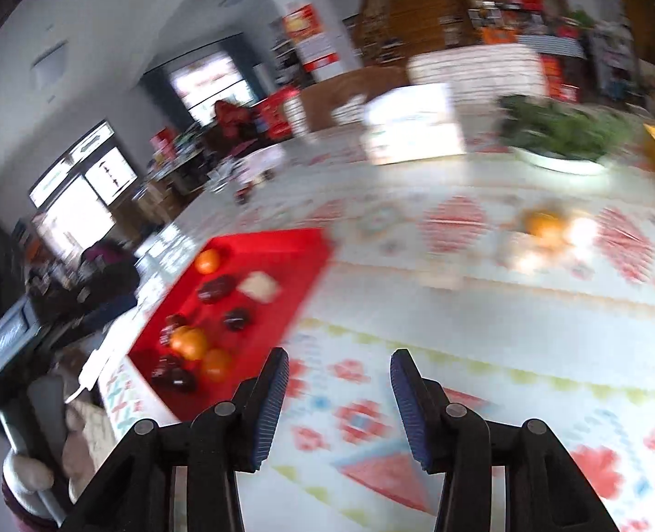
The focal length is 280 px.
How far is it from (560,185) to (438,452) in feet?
1.06

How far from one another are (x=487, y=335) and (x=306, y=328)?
0.508 feet

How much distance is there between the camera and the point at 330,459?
157 millimetres

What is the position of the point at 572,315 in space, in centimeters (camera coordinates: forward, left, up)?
(14.3, -17.5, -3.3)

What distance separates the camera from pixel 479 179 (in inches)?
11.68

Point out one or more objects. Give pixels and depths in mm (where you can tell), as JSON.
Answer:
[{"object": "orange", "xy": [544, 224], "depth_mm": 179}, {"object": "red tray", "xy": [295, 250]}, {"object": "white tissue box", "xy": [412, 123], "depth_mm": 358}, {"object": "pale chunk", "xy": [260, 285], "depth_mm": 280}]

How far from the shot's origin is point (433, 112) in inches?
13.77

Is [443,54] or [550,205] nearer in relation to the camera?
[550,205]

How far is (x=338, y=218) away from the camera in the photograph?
36.6 cm

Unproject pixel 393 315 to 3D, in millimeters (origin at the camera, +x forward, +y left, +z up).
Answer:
(221, -53, -40)

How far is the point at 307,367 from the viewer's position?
0.22m

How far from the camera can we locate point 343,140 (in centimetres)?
60.8

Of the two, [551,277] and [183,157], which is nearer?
[551,277]

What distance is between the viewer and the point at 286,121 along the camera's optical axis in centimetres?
263.5

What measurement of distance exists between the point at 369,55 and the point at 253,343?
3.56 metres

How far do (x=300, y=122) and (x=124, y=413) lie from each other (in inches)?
41.42

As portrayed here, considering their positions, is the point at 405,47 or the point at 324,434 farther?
the point at 405,47

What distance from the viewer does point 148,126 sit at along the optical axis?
402.0 cm
